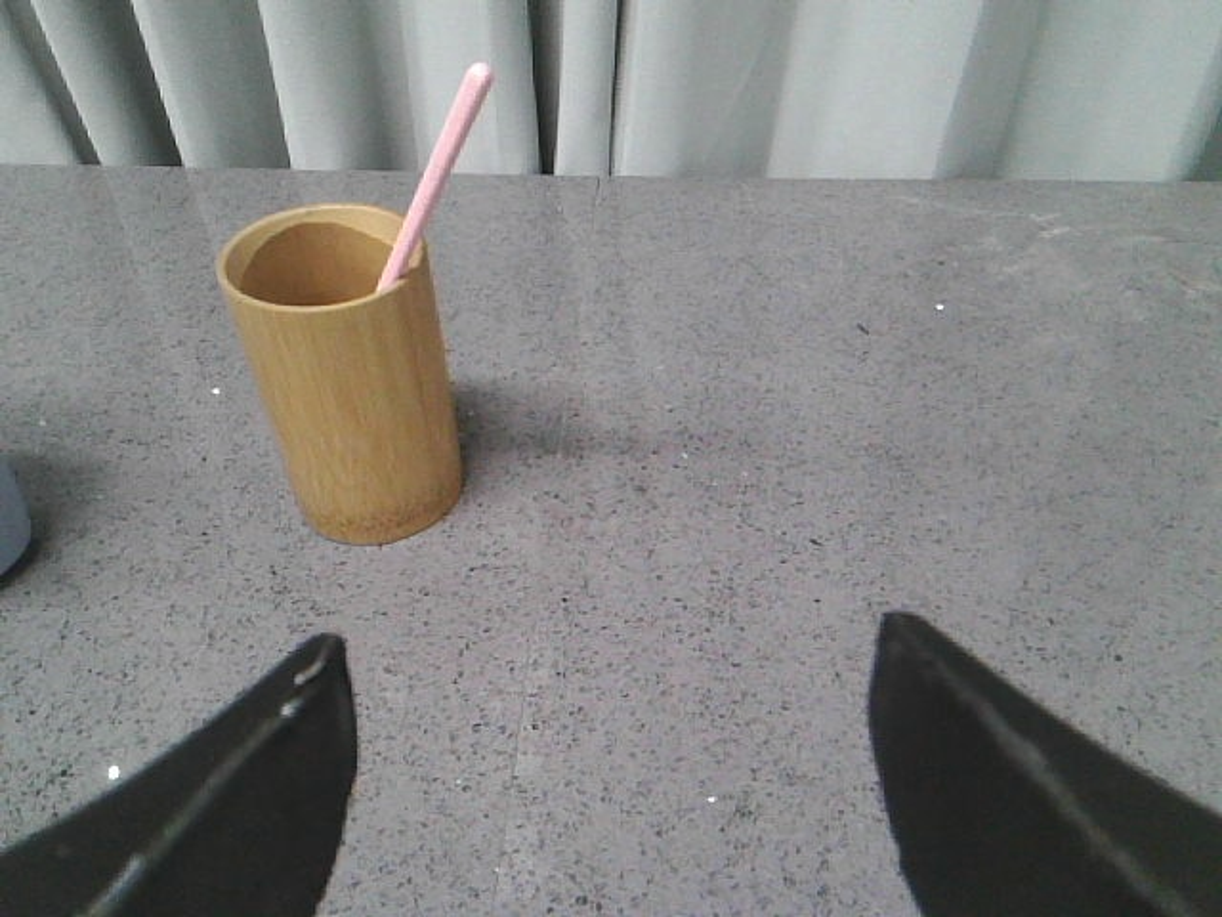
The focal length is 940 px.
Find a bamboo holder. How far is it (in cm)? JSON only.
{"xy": [346, 358], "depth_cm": 35.1}
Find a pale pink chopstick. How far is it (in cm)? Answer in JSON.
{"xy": [478, 81], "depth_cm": 28.7}
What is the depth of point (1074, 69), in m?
0.65
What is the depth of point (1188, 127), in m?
0.65
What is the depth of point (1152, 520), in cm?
43.1
